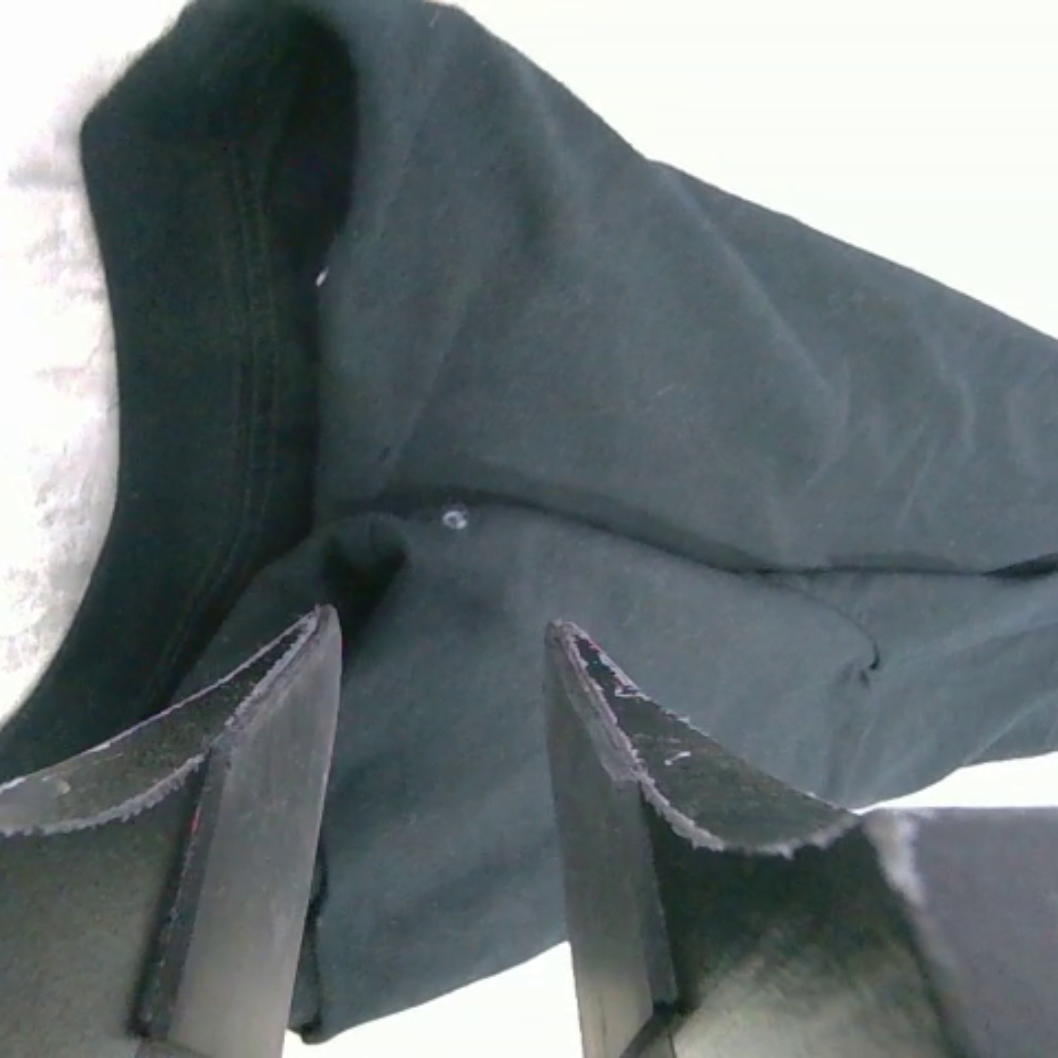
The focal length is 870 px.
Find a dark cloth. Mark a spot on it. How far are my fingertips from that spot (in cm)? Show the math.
Where the fingertips would meet: at (440, 637), depth ≈ 14.9 cm
Dark cloth: at (867, 523), depth ≈ 30.0 cm
Ahead = object depth − fingertip depth = 30.0 − 14.9 = 15.1 cm
Right of the fingertips ≈ 14.3 cm
Down from the fingertips ≈ -2.2 cm
Total distance = √(ahead² + right² + down²) = √(15.1² + 14.3² + (-2.2)²) = 20.9 cm
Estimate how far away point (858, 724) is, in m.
0.32
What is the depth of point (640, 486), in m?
0.22
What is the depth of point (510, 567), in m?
0.18
